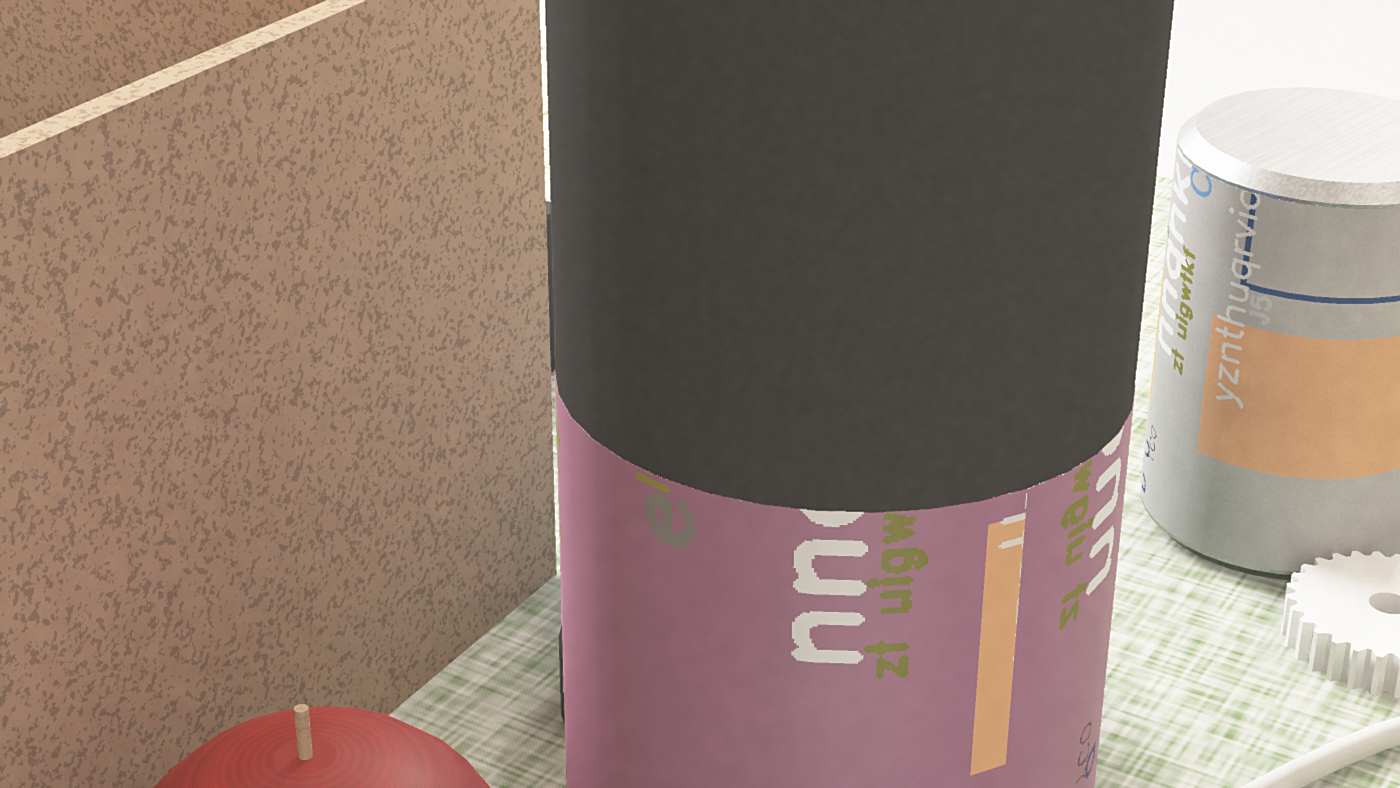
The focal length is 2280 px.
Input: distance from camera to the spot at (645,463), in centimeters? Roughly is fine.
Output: 32 centimeters.
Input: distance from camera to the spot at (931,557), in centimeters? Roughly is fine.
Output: 31 centimeters.
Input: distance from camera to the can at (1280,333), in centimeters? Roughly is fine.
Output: 55 centimeters.
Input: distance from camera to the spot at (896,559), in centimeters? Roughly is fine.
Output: 31 centimeters.
